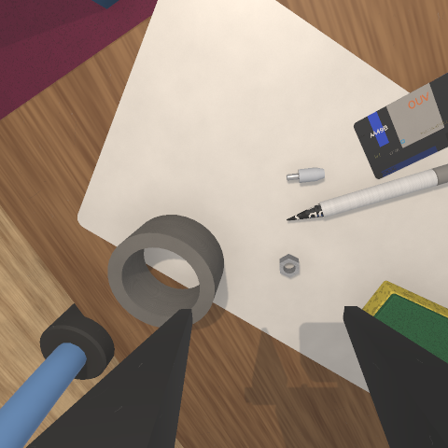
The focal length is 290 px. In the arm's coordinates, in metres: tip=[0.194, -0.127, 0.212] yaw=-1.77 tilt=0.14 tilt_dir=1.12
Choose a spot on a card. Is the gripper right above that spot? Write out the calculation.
Card: pixel (420, 123)
Spot straight below the gripper: (275, 192)
Gap right in the image ≈ 0.114 m
Gap up in the image ≈ 0.060 m
Image right, in the arm's axes = (cos(yaw), sin(yaw)) = (cos(-1.77), sin(-1.77)) = (-0.198, -0.980)
Image up, in the arm's axes = (-sin(yaw), cos(yaw)) = (0.980, -0.198)
Move = gap right * image right + gap up * image up = 0.114 * (-0.198, -0.980) + 0.060 * (0.980, -0.198) = (0.036, -0.124) m
Target = tip + move = (0.194, -0.127) + (0.036, -0.124) = (0.230, -0.251) m
Distance to move = sqrt(0.036^2 + (-0.124)^2) = 0.129 m
Lined up (within 0.02 m)? 0.129 >= 0.02, so no
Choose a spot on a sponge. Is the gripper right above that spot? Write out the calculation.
Sponge: pixel (421, 320)
Spot straight below the gripper: (275, 192)
Gap right in the image ≈ 0.139 m
Gap up in the image ≈ -0.112 m
Image right, in the arm's axes = (cos(yaw), sin(yaw)) = (cos(-1.77), sin(-1.77)) = (-0.198, -0.980)
Image up, in the arm's axes = (-sin(yaw), cos(yaw)) = (0.980, -0.198)
Move = gap right * image right + gap up * image up = 0.139 * (-0.198, -0.980) + (-0.112) * (0.980, -0.198) = (-0.137, -0.114) m
Target = tip + move = (0.194, -0.127) + (-0.137, -0.114) = (0.057, -0.241) m
Distance to move = sqrt((-0.137)^2 + (-0.114)^2) = 0.178 m
Lined up (within 0.02 m)? 0.178 >= 0.02, so no
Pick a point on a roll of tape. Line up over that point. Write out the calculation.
Roll of tape: pixel (154, 293)
Spot straight below the gripper: (275, 192)
Gap right in the image ≈ -0.125 m
Gap up in the image ≈ -0.109 m
Image right, in the arm's axes = (cos(yaw), sin(yaw)) = (cos(-1.77), sin(-1.77)) = (-0.198, -0.980)
Image up, in the arm's axes = (-sin(yaw), cos(yaw)) = (0.980, -0.198)
Move = gap right * image right + gap up * image up = -0.125 * (-0.198, -0.980) + (-0.109) * (0.980, -0.198) = (-0.082, 0.144) m
Target = tip + move = (0.194, -0.127) + (-0.082, 0.144) = (0.112, 0.017) m
Distance to move = sqrt((-0.082)^2 + 0.144^2) = 0.166 m
Already lined up (within 0.02 m)? 0.166 >= 0.02, so no
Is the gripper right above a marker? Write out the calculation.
Marker: pixel (380, 192)
Spot straight below the gripper: (275, 192)
Gap right in the image ≈ 0.089 m
Gap up in the image ≈ 0.006 m
Image right, in the arm's axes = (cos(yaw), sin(yaw)) = (cos(-1.77), sin(-1.77)) = (-0.198, -0.980)
Image up, in the arm's axes = (-sin(yaw), cos(yaw)) = (0.980, -0.198)
Move = gap right * image right + gap up * image up = 0.089 * (-0.198, -0.980) + 0.006 * (0.980, -0.198) = (-0.012, -0.088) m
Target = tip + move = (0.194, -0.127) + (-0.012, -0.088) = (0.182, -0.215) m
Distance to move = sqrt((-0.012)^2 + (-0.088)^2) = 0.089 m
Lined up (within 0.02 m)? 0.089 >= 0.02, so no
